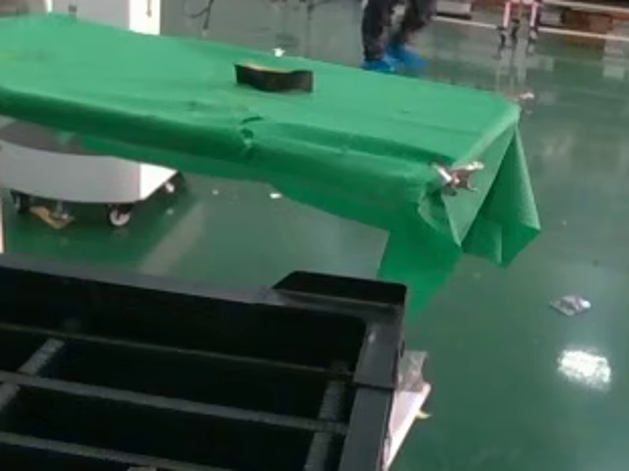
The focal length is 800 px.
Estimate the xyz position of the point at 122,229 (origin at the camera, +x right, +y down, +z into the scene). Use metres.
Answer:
(-0.592, -0.024, 2.524)

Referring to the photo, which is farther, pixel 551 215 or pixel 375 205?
pixel 551 215

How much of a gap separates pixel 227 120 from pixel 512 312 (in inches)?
63.91

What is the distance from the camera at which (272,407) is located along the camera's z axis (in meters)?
0.419

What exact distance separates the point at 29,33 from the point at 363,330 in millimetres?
877

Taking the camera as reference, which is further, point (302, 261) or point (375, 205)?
point (302, 261)

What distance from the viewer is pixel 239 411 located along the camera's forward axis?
1.335ft

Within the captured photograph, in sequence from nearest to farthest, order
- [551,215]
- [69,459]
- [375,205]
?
[69,459] → [375,205] → [551,215]

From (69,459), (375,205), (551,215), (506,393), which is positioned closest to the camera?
(69,459)

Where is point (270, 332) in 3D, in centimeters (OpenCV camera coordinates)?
(-2.4, 5.3, 44.9)

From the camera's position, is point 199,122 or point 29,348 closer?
point 29,348

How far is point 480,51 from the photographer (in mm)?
5477

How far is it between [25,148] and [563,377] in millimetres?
1626

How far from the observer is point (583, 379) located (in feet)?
6.458

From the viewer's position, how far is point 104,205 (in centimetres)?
252.3

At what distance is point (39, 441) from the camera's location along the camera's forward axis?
0.367 meters

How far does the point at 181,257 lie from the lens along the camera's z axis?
93.66 inches

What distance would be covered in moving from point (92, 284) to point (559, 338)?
1867mm

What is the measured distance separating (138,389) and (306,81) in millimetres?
568

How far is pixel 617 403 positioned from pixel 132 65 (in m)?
1.445

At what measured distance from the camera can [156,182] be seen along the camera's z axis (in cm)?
257.1

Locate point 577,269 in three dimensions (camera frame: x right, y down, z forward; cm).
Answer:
(84.8, 11.0, 251.9)

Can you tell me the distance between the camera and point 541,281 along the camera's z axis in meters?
2.426
